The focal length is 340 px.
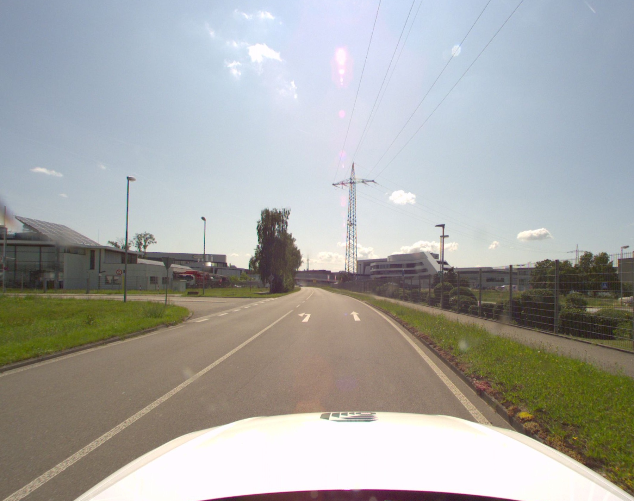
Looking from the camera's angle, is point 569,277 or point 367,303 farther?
point 367,303

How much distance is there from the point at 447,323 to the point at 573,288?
3.41 meters

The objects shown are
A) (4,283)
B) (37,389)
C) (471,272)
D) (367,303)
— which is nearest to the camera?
(37,389)

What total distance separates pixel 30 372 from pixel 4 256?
39.7 m

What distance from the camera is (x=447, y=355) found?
6.24 metres

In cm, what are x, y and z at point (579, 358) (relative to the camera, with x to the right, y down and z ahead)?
(452, 181, 537)

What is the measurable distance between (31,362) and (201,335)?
4.29m

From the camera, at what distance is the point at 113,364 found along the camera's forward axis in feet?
22.6

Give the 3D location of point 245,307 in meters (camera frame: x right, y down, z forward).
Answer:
(-4.99, 4.01, 24.50)

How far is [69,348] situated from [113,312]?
11.9 metres

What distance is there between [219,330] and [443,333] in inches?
298

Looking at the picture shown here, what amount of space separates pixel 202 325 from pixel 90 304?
461 inches

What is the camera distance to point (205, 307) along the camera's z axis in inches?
920

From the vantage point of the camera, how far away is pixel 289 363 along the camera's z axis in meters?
6.75

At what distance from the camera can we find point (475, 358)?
17.8 ft

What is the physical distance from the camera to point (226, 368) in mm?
6258

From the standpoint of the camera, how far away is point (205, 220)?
37.4m

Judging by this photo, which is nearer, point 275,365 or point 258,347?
point 275,365

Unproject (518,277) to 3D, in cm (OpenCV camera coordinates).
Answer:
(689, 89, 1109)

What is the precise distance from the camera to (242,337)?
10.2m

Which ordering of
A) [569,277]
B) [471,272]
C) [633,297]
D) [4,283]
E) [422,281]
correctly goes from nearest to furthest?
[633,297] → [569,277] → [471,272] → [422,281] → [4,283]

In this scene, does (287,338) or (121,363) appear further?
(287,338)

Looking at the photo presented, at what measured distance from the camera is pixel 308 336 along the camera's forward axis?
9962 mm
